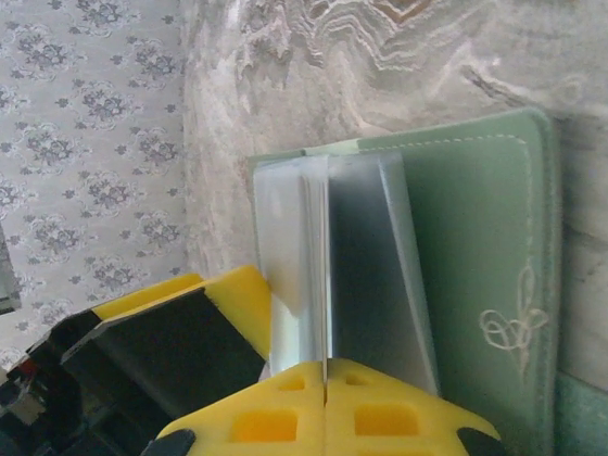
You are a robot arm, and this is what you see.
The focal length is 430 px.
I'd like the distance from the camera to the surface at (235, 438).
About 6.9 cm
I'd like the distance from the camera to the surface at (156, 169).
About 59.5 cm
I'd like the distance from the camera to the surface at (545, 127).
About 6.5 cm
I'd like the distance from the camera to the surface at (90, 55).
About 54.1 cm
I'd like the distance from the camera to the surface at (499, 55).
About 7.5 cm
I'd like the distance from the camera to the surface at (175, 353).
About 13.7 cm
